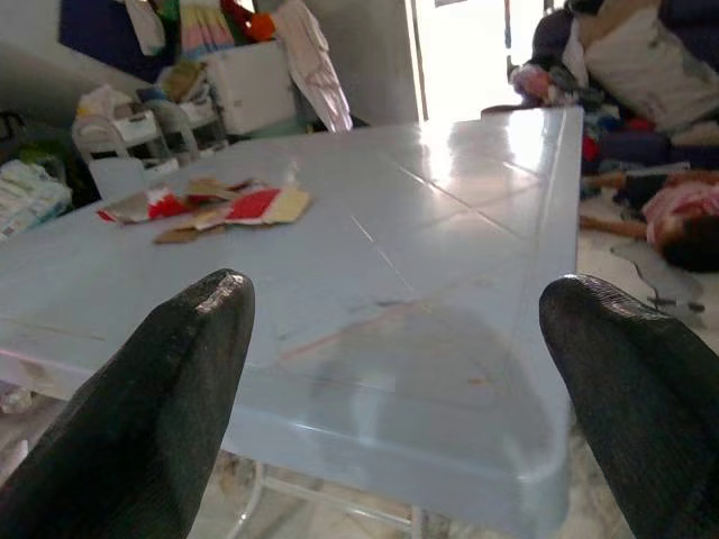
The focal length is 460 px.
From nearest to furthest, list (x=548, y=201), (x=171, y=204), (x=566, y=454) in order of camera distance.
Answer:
(x=566, y=454)
(x=548, y=201)
(x=171, y=204)

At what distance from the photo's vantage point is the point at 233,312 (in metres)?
0.090

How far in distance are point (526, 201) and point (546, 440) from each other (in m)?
0.279

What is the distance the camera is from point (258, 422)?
23.4cm

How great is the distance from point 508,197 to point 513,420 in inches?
11.18

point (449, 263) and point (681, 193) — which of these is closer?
point (449, 263)

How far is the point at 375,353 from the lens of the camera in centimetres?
25.9

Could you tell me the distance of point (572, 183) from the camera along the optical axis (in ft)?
1.458

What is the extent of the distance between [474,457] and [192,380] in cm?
15.2

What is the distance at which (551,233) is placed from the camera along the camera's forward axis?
354 mm

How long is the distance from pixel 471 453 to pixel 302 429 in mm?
81

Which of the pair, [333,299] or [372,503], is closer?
[333,299]

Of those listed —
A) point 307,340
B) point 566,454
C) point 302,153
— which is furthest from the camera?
point 302,153

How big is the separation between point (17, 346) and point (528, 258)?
402 mm

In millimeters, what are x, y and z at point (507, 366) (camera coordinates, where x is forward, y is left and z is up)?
(228, -74, -52)

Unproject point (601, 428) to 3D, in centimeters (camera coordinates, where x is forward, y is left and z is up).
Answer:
(8.0, -4.3, -2.9)

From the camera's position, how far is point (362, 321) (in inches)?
11.40

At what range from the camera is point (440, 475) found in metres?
0.188

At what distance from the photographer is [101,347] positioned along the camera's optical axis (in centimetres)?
33.3

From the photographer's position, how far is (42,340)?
36.3cm

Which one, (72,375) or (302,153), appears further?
(302,153)

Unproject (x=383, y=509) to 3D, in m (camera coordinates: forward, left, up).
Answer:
(0.928, -0.049, -0.502)

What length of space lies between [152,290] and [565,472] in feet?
1.148
